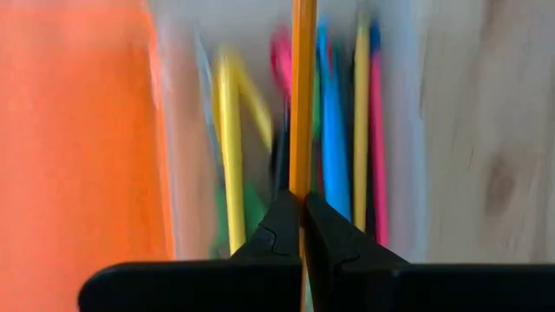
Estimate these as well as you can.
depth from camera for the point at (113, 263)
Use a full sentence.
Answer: Seen from the camera, the point at (113, 263) lies at a depth of 18.3 cm.
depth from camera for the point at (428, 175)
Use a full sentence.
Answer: Seen from the camera, the point at (428, 175) lies at a depth of 17.9 cm.
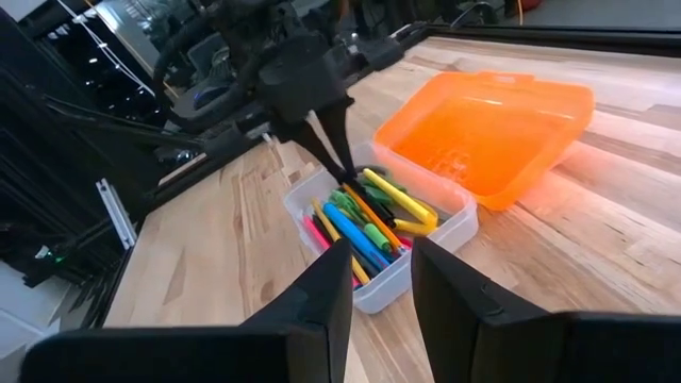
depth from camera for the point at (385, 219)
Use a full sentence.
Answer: Seen from the camera, the point at (385, 219) lies at a depth of 32.9 cm.
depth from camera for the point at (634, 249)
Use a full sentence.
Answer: Seen from the camera, the point at (634, 249) lies at a depth of 22.5 cm.
